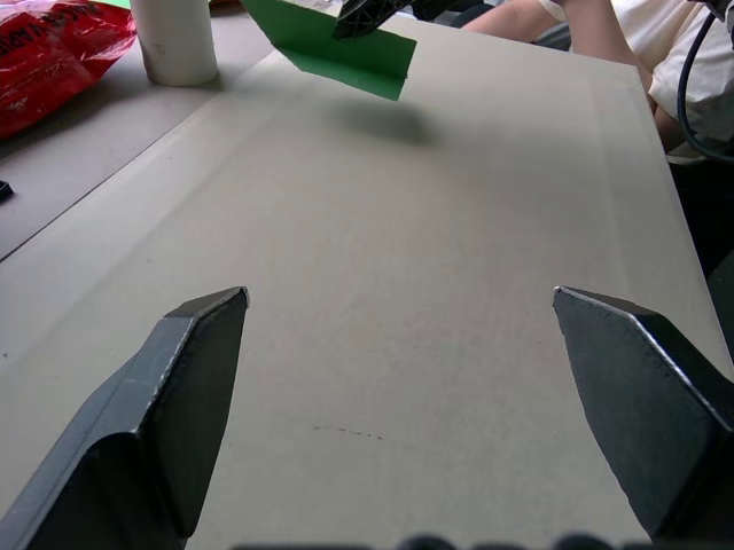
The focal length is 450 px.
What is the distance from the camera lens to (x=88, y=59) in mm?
352

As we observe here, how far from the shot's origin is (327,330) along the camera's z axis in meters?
0.226

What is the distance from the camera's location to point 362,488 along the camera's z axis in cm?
17.3

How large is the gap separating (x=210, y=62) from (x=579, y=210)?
0.337 m

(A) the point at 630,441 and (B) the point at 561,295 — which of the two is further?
(B) the point at 561,295

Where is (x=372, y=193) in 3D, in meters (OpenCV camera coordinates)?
(0.003, -0.056, 0.313)

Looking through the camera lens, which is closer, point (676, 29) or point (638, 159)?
point (638, 159)

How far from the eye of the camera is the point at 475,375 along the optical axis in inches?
8.54

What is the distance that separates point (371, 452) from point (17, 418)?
145 mm

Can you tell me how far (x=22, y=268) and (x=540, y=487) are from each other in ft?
0.912

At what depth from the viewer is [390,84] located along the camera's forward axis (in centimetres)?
37.5

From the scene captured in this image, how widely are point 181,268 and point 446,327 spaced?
148 millimetres

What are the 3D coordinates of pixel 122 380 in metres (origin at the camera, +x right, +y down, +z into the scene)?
(-0.034, 0.015, 0.063)

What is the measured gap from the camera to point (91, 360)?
20.4 cm

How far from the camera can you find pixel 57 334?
0.213m

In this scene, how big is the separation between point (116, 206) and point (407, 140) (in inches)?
8.65

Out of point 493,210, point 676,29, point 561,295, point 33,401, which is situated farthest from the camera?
point 676,29

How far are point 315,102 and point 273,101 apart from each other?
3.7cm

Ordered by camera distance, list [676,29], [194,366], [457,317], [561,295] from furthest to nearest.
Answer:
[676,29]
[457,317]
[561,295]
[194,366]

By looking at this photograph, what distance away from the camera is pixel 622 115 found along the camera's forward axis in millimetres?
455

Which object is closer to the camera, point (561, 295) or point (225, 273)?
point (561, 295)

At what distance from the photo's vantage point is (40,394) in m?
0.191

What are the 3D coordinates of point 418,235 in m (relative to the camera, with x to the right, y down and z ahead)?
(0.032, -0.024, 0.285)
